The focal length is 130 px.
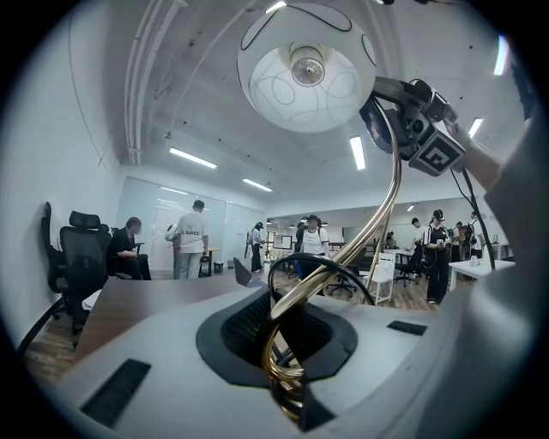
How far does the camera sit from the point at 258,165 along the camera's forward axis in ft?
14.10

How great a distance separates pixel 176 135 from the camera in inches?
95.49

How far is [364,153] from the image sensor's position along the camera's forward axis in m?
3.02

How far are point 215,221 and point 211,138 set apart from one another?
2538mm

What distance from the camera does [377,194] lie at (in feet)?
10.84

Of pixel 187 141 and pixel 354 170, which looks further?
pixel 354 170

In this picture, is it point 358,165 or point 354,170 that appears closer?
point 358,165

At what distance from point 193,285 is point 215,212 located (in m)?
3.77

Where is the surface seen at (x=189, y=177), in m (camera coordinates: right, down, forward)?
(-2.609, -1.308, 3.449)

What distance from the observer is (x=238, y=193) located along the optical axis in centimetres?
487.2

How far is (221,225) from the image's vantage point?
166.21 inches

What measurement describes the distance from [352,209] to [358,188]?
2.364ft

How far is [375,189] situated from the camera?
333.2 cm

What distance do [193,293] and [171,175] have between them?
3.91 m

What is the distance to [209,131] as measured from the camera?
8.958 feet

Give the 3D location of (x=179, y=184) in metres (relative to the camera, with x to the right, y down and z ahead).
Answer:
(-2.772, -1.049, 3.234)

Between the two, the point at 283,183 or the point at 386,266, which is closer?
the point at 386,266
